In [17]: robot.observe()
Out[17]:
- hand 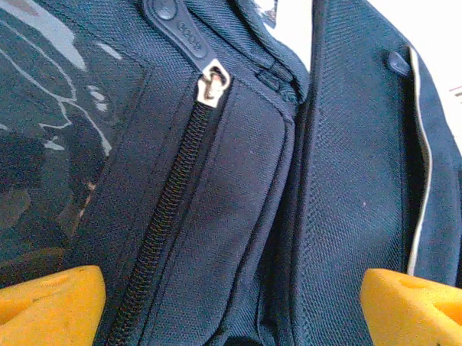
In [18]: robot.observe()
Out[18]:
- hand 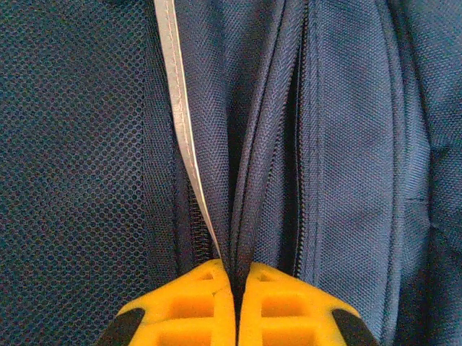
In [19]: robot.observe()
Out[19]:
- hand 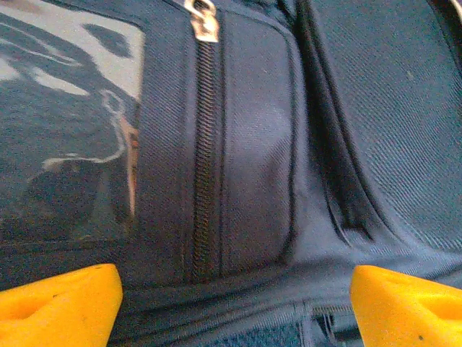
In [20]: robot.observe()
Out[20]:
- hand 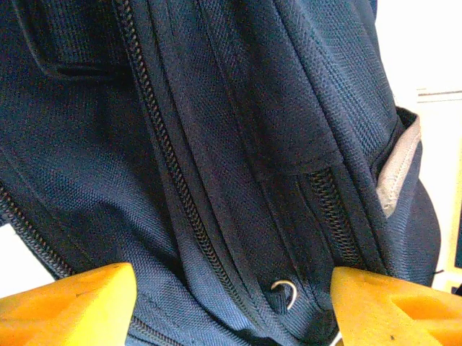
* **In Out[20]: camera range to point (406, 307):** 2.8 inches
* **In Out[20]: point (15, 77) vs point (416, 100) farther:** Point (416, 100)
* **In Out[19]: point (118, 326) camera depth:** 3.8 inches
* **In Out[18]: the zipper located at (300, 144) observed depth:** 3.6 inches
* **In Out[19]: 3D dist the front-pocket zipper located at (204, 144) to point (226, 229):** 1.4 inches
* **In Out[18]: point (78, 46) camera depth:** 4.0 inches
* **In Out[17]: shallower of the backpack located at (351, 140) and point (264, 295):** Point (264, 295)
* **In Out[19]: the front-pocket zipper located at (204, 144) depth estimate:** 4.6 inches
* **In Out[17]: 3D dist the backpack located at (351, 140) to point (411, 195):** 2.5 inches
